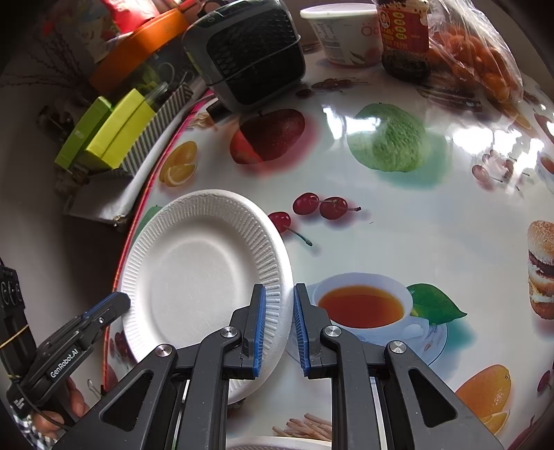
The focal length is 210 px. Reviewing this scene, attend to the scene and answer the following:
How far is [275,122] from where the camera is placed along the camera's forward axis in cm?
20.1

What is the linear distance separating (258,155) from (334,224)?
101mm

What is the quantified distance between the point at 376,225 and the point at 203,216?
0.425 feet

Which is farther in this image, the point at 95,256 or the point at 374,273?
the point at 95,256

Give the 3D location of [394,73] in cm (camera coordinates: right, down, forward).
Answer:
(14.0, -19.2, 16.9)

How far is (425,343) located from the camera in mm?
90

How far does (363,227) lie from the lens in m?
0.130

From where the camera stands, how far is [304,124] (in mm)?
185

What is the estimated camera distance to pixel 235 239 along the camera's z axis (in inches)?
5.93

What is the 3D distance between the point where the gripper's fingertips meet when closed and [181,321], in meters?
0.086

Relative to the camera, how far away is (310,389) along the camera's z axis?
0.343 feet

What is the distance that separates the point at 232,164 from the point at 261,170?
3.8cm

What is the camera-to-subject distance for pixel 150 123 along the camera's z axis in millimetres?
292

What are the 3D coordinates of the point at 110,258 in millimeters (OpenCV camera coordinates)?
(-796, 108, 795)

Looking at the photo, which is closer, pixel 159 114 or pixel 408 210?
pixel 408 210

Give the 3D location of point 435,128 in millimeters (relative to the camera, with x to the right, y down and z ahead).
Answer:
(142, -96, 133)

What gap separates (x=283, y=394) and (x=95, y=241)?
40.97 inches

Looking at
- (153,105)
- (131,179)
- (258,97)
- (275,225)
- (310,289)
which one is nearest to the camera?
(310,289)

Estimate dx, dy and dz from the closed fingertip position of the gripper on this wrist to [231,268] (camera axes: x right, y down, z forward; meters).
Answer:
(-0.033, -0.013, 0.018)

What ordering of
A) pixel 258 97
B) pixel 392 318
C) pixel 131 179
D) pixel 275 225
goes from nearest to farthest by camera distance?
pixel 392 318 → pixel 275 225 → pixel 258 97 → pixel 131 179

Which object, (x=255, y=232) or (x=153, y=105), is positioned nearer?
(x=255, y=232)

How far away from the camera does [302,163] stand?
0.548 ft

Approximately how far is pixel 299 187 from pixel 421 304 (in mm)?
119

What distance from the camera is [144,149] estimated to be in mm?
300

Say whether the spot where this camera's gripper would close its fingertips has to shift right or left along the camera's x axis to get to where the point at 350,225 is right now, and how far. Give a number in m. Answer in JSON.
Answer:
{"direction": "right", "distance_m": 0.047}

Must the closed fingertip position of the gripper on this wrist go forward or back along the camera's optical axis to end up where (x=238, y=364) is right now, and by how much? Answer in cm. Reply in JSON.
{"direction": "back", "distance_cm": 6.4}

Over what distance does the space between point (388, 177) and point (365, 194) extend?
2.4 centimetres
